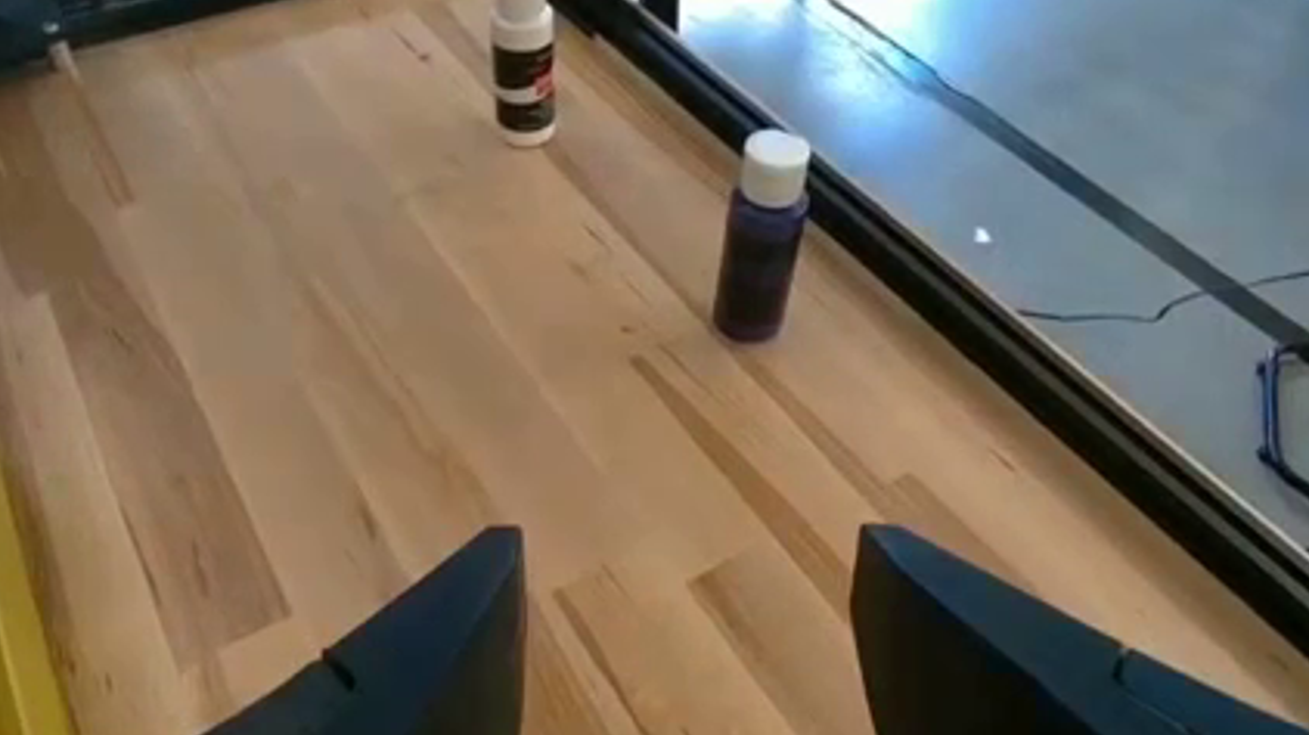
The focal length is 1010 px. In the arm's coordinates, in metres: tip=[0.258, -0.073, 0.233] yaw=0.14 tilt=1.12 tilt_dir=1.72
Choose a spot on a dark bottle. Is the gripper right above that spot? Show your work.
Dark bottle: at (761, 237)
Where the gripper would land: below the picture
Gap right in the picture ≈ 0.051 m
Gap up in the picture ≈ 0.283 m
Picture right, in the arm's axes = (cos(yaw), sin(yaw)) = (cos(0.14), sin(0.14)) = (0.990, 0.140)
Picture up, in the arm's axes = (-sin(yaw), cos(yaw)) = (-0.140, 0.990)
Move = gap right · picture right + gap up · picture up = 0.051 · (0.990, 0.140) + 0.283 · (-0.140, 0.990) = (0.011, 0.287) m
New position = tip + move = (0.258, -0.073) + (0.011, 0.287) = (0.269, 0.214) m
Distance to move = √(0.011² + 0.287²) = 0.287 m
Lined up (within 0.02 m)? 0.287 ≥ 0.02, so no
